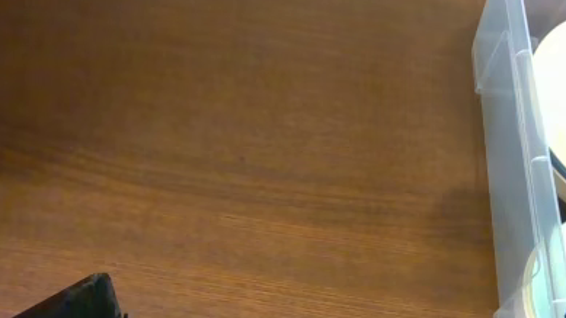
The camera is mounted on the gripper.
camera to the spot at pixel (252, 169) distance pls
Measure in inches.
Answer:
Approximately 16.1 in.
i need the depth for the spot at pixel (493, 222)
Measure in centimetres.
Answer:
Approximately 37.6 cm.
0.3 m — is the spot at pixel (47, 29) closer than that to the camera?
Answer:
No.
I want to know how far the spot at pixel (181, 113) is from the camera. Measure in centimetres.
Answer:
Approximately 43.7 cm.
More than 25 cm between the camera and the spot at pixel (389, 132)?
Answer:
Yes.
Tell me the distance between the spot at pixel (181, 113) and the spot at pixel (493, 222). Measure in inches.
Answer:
Approximately 11.3 in.
